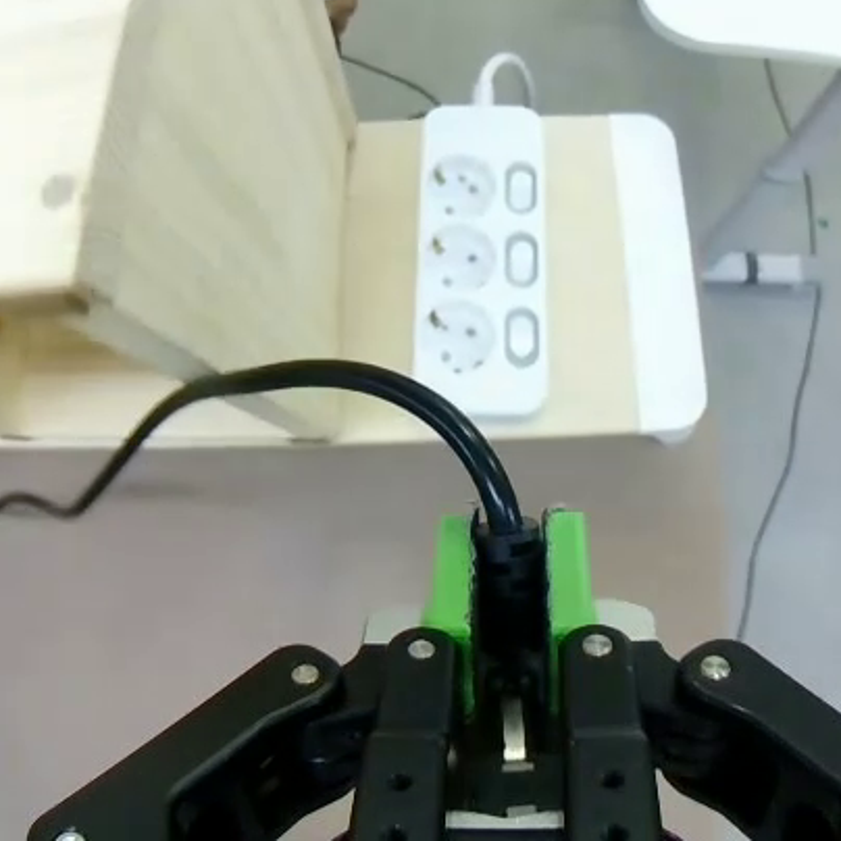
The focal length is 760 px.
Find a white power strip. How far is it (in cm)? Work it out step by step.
Pixel: (479, 325)
Edge pixels: (419, 262), (546, 262)
Span in pixels = 546 - 419 = 127 px
Actual span ~ 6.7 cm
Distance from the camera = focal length * actual span / span in pixels = 760 * 6.7 / 127 = 40.1 cm
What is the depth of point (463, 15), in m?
1.570
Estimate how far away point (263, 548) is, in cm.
44.6
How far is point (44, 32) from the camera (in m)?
0.142
